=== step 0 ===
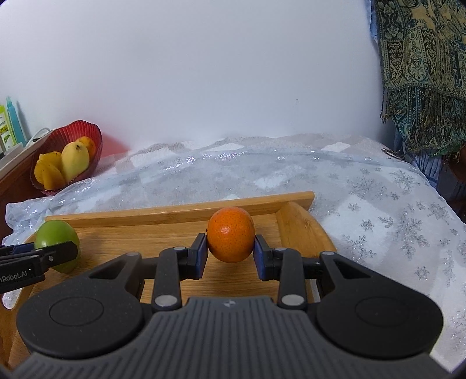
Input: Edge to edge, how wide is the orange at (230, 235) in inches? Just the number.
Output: 1.2
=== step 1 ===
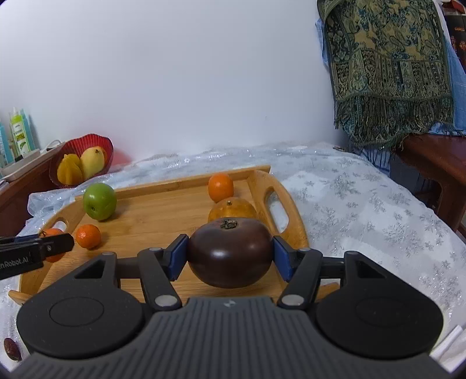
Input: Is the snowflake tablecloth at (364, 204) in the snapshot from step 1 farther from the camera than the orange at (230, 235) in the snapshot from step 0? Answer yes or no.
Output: Yes
